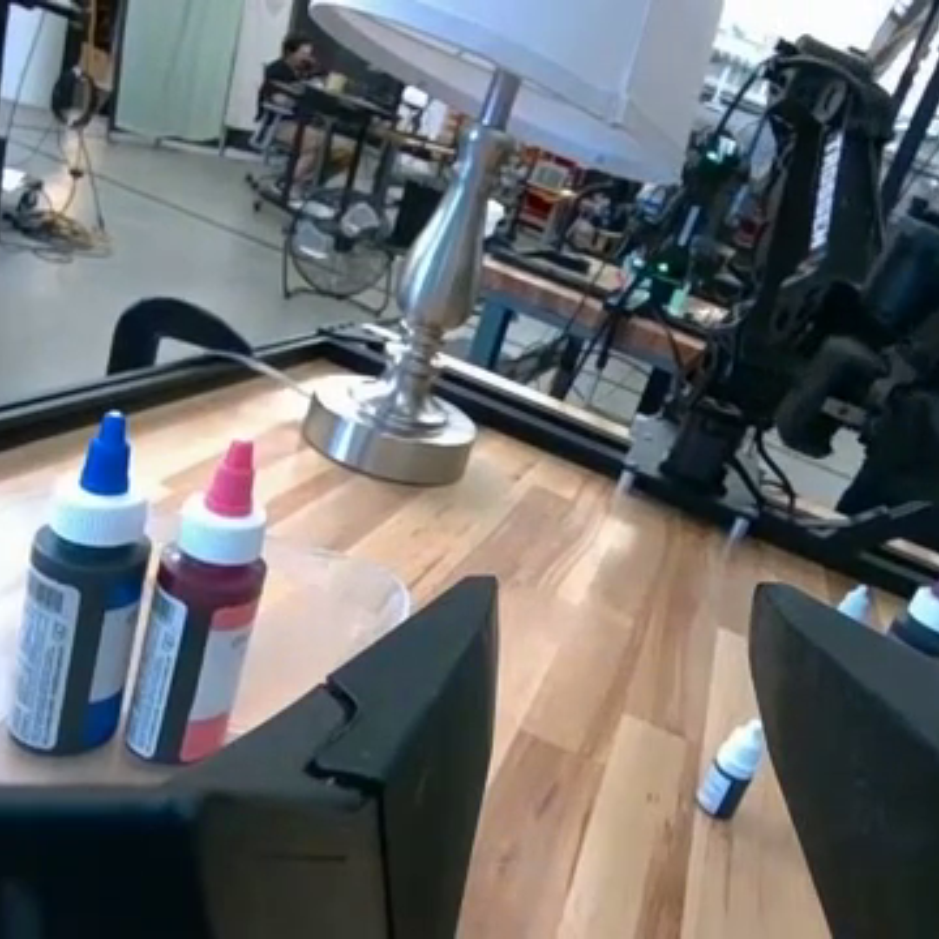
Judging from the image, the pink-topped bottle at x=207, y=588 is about 11.5 centimeters long.
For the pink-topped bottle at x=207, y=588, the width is 3.2 centimeters.
